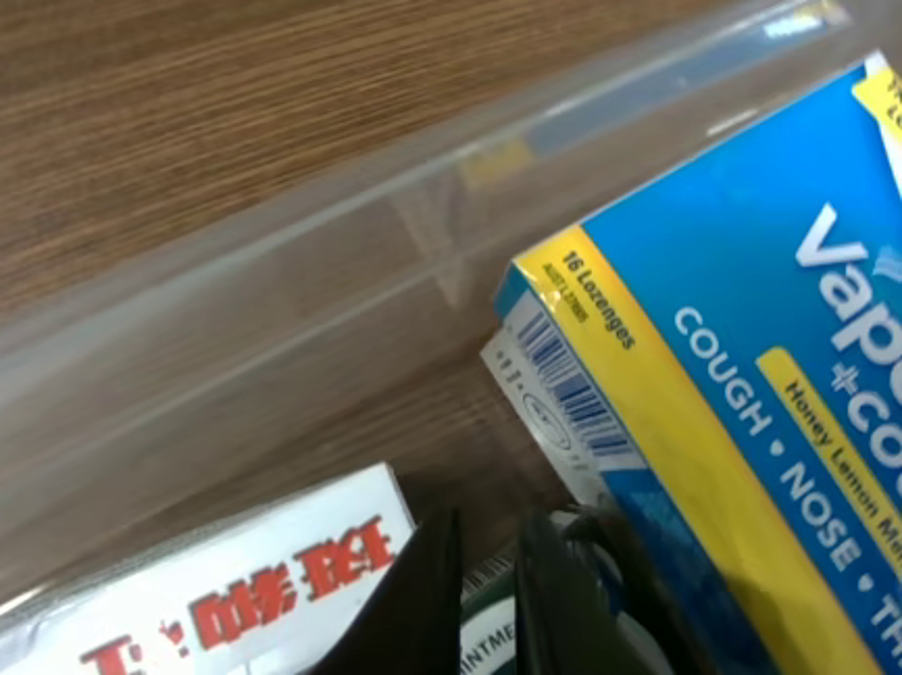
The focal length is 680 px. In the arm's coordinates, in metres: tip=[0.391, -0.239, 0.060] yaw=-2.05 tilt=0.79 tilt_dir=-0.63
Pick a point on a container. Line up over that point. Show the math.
Container: at (265, 359)
Where the gripper would land: (447, 535)
Offset right in the image ≈ -0.045 m
Offset up in the image ≈ 0.041 m
Image right, in the arm's axes = (cos(yaw), sin(yaw)) = (cos(-2.05), sin(-2.05)) = (-0.461, -0.887)
Image up, in the arm's axes = (-sin(yaw), cos(yaw)) = (0.887, -0.461)
Move = offset right · image right + offset up · image up = -0.045 · (-0.461, -0.887) + 0.041 · (0.887, -0.461) = (0.057, 0.021) m
Target = tip + move = (0.391, -0.239) + (0.057, 0.021) = (0.448, -0.218) m
Length of the move = √(0.057² + 0.021²) = 0.061 m
Lined up to begin with (within 0.02 m)? 0.061 ≥ 0.02, so no
